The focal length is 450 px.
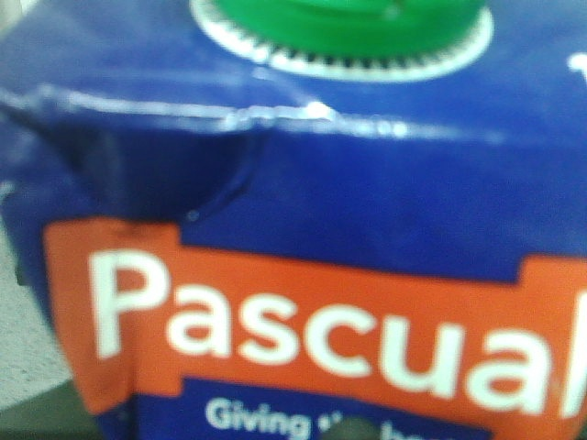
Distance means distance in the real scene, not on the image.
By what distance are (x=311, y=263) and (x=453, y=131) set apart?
2.0 centimetres

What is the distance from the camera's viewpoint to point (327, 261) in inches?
1.93

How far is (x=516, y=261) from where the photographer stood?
4.7 centimetres

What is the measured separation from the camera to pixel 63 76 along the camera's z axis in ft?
0.163

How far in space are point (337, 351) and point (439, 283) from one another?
0.046 ft

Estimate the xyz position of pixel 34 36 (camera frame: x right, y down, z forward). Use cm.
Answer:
(-3.2, -2.0, 5.5)

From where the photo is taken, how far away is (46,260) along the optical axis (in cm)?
5.3

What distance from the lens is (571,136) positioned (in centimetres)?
4.4

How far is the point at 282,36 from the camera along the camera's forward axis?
5.7 cm

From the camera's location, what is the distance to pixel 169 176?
48 millimetres

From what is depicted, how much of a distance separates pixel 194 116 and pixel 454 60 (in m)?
0.033

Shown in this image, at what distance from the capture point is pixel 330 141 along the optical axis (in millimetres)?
45

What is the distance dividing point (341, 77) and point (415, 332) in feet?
0.100

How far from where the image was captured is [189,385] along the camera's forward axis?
0.184 ft

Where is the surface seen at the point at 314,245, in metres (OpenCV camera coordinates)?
(0.002, 0.005, 0.048)

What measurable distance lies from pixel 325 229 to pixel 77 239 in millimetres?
28

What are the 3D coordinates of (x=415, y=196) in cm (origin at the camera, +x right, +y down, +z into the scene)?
(1.2, 0.0, 4.6)

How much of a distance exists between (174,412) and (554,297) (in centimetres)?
4.7
